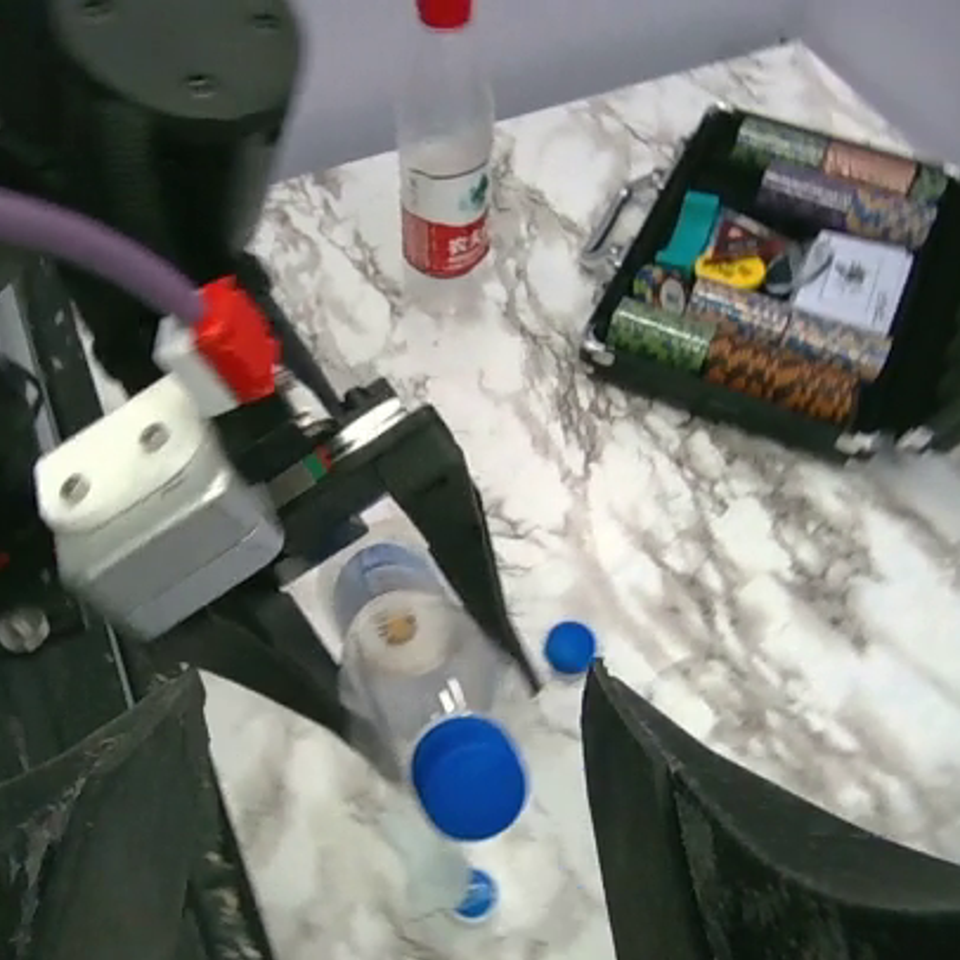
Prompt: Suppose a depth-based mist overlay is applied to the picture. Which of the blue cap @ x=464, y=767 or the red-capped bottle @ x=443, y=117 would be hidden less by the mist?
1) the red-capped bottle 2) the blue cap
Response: 2)

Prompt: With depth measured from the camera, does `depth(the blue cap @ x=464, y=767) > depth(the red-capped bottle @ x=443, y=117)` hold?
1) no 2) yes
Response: 1)

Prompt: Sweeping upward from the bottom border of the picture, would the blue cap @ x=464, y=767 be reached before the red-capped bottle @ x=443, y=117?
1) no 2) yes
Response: 2)

